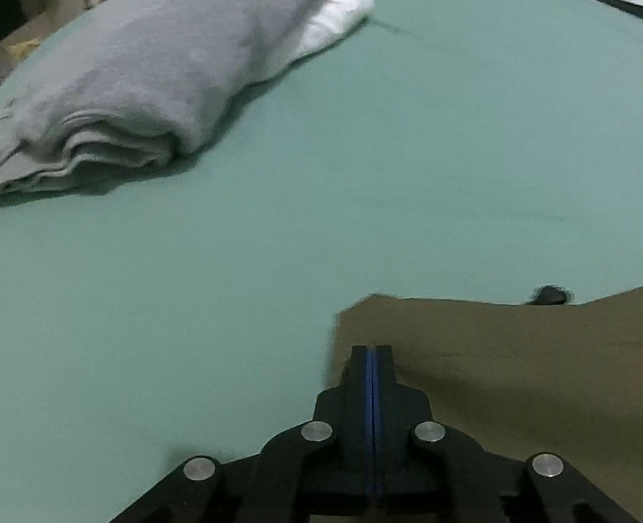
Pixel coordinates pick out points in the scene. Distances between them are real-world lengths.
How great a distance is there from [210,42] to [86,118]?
0.289 ft

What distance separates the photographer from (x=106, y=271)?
184 millimetres

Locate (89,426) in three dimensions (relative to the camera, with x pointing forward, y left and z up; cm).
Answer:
(13.7, 10.9, -7.4)

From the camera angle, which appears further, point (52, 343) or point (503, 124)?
point (503, 124)

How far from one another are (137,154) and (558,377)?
251mm

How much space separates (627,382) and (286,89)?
0.963 ft

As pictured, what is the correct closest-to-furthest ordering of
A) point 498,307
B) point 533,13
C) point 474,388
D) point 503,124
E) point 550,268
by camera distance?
point 474,388, point 498,307, point 550,268, point 503,124, point 533,13

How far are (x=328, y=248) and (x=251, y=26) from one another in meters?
0.162

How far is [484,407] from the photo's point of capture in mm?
123

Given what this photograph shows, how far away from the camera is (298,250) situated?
188 mm

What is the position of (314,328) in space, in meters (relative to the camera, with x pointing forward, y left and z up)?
(0.164, 0.003, -0.029)

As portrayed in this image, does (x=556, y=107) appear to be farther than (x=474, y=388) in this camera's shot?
Yes

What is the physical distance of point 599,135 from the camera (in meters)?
0.248

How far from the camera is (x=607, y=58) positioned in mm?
365

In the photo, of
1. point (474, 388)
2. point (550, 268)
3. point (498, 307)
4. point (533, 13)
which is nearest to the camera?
point (474, 388)

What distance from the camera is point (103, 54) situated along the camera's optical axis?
18.2cm

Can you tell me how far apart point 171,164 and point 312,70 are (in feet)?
0.483

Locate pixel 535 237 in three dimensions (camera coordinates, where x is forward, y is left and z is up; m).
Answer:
(0.188, -0.119, 0.013)

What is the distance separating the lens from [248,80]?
9.77 inches

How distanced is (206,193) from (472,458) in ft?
0.636

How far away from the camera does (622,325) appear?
0.138m

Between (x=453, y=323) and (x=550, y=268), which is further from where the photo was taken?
(x=550, y=268)

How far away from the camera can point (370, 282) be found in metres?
0.176
